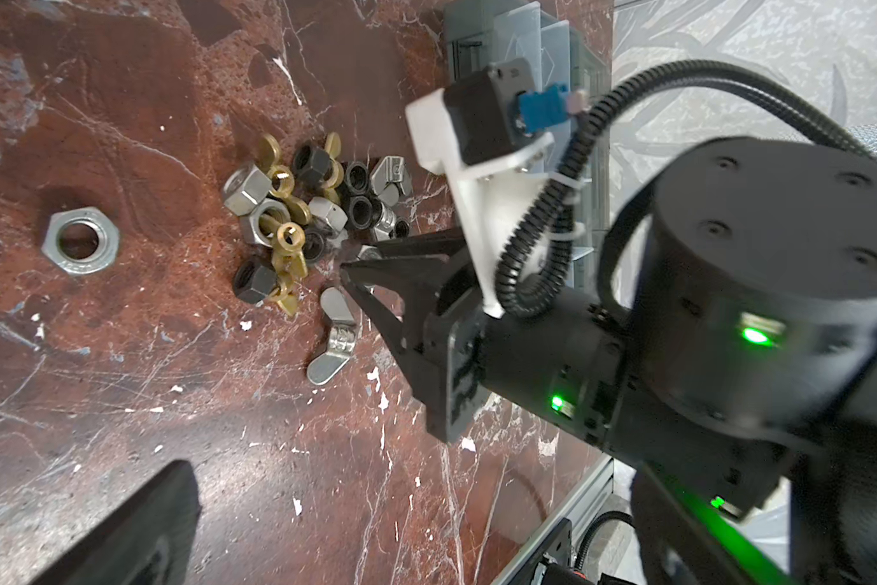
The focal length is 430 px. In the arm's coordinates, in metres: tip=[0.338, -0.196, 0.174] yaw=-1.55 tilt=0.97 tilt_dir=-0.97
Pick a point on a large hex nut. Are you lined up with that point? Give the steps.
Large hex nut: at (82, 239)
Spot straight below the gripper: (146, 362)
Error right in the picture ≈ -0.024 m
Error up in the picture ≈ 0.053 m
Picture right, in the arm's axes = (cos(yaw), sin(yaw)) = (cos(-1.55), sin(-1.55)) = (0.021, -1.000)
Picture up, in the arm's axes = (-sin(yaw), cos(yaw)) = (1.000, 0.021)
Move = error right * picture right + error up * picture up = -0.024 * (0.021, -1.000) + 0.053 * (1.000, 0.021) = (0.052, 0.025) m
Goal = tip + move = (0.338, -0.196) + (0.052, 0.025) = (0.390, -0.171) m
Distance to move = sqrt(0.052^2 + 0.025^2) = 0.058 m
Lined up (within 0.02 m)? 0.058 >= 0.02, so no
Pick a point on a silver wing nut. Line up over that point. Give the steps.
Silver wing nut: at (335, 338)
Spot straight below the gripper: (146, 362)
Error right in the picture ≈ 0.100 m
Error up in the picture ≈ -0.004 m
Picture right, in the arm's axes = (cos(yaw), sin(yaw)) = (cos(-1.55), sin(-1.55)) = (0.021, -1.000)
Picture up, in the arm's axes = (-sin(yaw), cos(yaw)) = (1.000, 0.021)
Move = error right * picture right + error up * picture up = 0.100 * (0.021, -1.000) + (-0.004) * (1.000, 0.021) = (-0.002, -0.100) m
Goal = tip + move = (0.338, -0.196) + (-0.002, -0.100) = (0.336, -0.296) m
Distance to move = sqrt((-0.002)^2 + (-0.100)^2) = 0.100 m
Lined up to begin with (within 0.02 m)? 0.100 >= 0.02, so no
